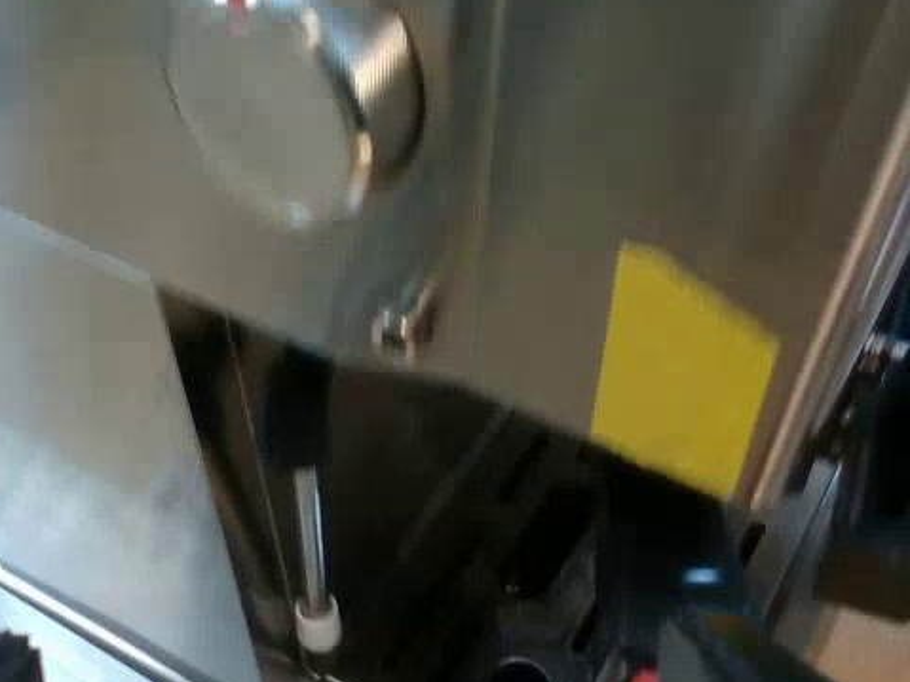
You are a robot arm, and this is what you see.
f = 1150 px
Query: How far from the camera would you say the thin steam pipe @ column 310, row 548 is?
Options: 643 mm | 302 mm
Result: 302 mm
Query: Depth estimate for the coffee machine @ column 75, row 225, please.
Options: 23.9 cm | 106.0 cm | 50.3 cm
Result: 23.9 cm
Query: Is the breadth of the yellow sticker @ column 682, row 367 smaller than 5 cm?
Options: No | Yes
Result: Yes
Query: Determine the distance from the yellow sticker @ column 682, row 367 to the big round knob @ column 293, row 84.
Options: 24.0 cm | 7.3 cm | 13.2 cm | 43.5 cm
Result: 7.3 cm
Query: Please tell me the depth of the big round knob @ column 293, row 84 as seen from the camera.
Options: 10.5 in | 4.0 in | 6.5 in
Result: 6.5 in
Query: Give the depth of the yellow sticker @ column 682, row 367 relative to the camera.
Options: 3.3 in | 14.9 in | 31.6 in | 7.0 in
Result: 7.0 in
